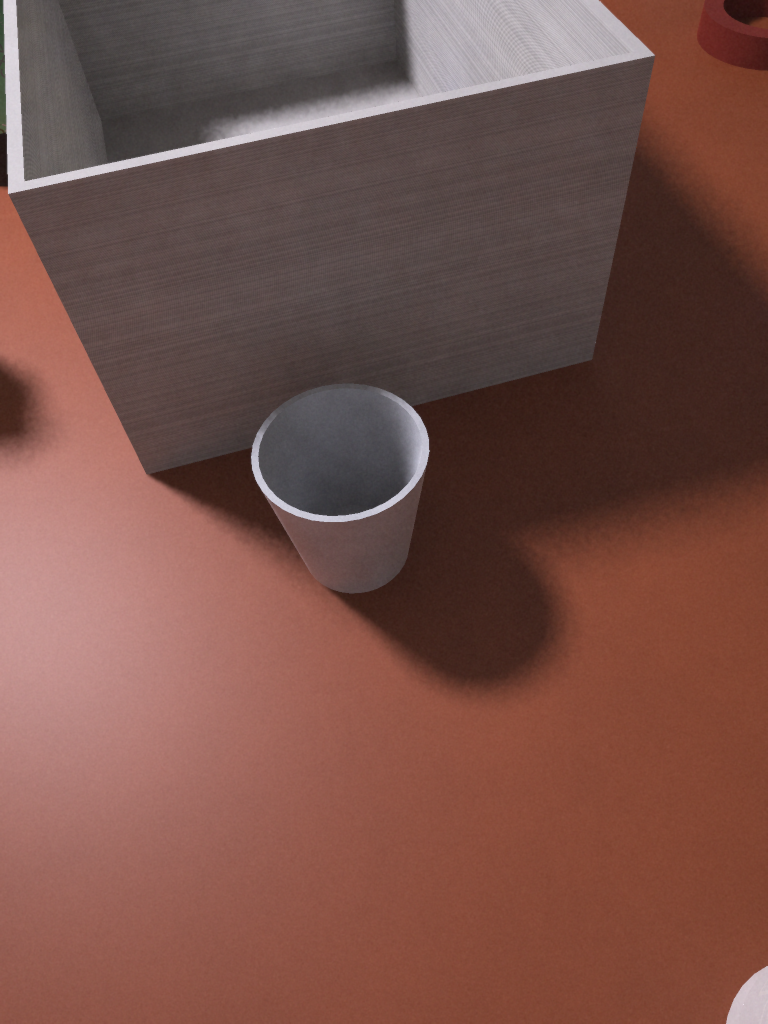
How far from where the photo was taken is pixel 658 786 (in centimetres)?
32.7

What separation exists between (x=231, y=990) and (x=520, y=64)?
1.519ft

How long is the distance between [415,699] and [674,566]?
0.140 metres

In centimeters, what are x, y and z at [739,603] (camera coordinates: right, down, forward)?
(16.4, 4.2, 37.1)

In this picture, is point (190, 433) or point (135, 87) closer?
point (190, 433)

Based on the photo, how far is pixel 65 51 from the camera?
1.758 feet

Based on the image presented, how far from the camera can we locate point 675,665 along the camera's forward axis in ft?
1.167

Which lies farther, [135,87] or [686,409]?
[135,87]

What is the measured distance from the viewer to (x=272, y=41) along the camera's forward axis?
0.635 metres

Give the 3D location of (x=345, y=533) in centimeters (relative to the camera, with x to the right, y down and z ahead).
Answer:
(-1.6, 0.9, 32.6)

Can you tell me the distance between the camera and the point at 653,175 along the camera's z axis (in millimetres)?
565

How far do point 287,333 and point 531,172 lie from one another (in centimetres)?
13.2

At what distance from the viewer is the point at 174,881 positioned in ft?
1.040

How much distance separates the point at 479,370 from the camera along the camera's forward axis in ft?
1.463

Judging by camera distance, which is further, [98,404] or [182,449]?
[98,404]

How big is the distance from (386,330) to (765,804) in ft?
0.884

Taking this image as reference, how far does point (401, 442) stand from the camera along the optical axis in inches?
14.34

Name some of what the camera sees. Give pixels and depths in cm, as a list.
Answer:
- cup (342, 475): 39.6 cm
